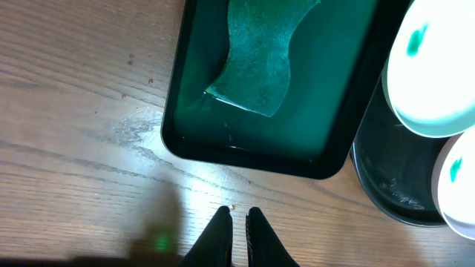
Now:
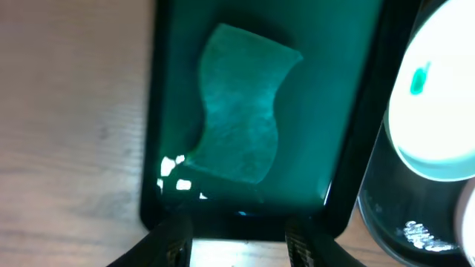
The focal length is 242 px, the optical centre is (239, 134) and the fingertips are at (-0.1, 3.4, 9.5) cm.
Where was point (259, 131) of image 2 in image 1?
[275, 67]
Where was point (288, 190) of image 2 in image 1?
[292, 133]
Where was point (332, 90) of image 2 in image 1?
[340, 43]
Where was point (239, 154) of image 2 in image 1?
[256, 86]
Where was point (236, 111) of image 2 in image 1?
[257, 45]
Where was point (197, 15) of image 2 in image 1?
out of view
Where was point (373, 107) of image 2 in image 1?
[374, 60]
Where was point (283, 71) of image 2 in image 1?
[302, 12]
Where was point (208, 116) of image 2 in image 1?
[232, 49]
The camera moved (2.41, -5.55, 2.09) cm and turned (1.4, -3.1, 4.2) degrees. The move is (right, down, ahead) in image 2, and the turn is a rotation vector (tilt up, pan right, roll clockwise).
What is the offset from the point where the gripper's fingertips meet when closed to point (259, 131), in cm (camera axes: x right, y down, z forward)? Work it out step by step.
In image 1: (275, 67)
Lens distortion: small
With the camera's turn undone = (275, 67) rotated by (-1.4, 3.1, -4.2) degrees = (283, 70)
Disparity in y = 70 - 131 = -61 px
Pixels from centre = 70 - 134 = -64 px
Depth = (focal length * move down - pixels from centre * move ahead) / disparity = (242 * (-5.55) - (-64) * 2.09) / (-61) = (-1343.1 - (-133.76)) / (-61) = -1209.34 / (-61) = 19.8 cm
Right of the camera = (x - centre x) * depth / focal length = (259 - 239) * 19.8 / 242 = 1.6 cm
Down from the camera = (y - centre y) * depth / focal length = (131 - 134) * 19.8 / 242 = -0.2 cm
From the fingertips = (right, down, depth) - fingertips = (1.6, -0.2, 19.8) - (-0.1, 3.4, 9.5) = (1.7, -3.6, 10.3) cm
Would closing now pinch that exact spot? no
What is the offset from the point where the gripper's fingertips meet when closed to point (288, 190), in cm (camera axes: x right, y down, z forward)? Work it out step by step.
In image 1: (292, 133)
Lens distortion: small
With the camera's turn undone = (292, 133) rotated by (-1.4, 3.1, -4.2) degrees = (306, 135)
Disparity in y = 135 - 190 = -55 px
Pixels from centre = 135 - 134 = 1 px
Depth = (focal length * move down - pixels from centre * move ahead) / disparity = (242 * (-5.55) - 1 * 2.09) / (-55) = (-1343.1 - 2.09) / (-55) = -1345.19 / (-55) = 24.5 cm
Right of the camera = (x - centre x) * depth / focal length = (288 - 239) * 24.5 / 242 = 5.0 cm
Down from the camera = (y - centre y) * depth / focal length = (190 - 134) * 24.5 / 242 = 5.7 cm
From the fingertips = (right, down, depth) - fingertips = (5.0, 5.7, 24.5) - (-0.1, 3.4, 9.5) = (5.1, 2.3, 15.0) cm
Would closing now pinch that exact spot? no
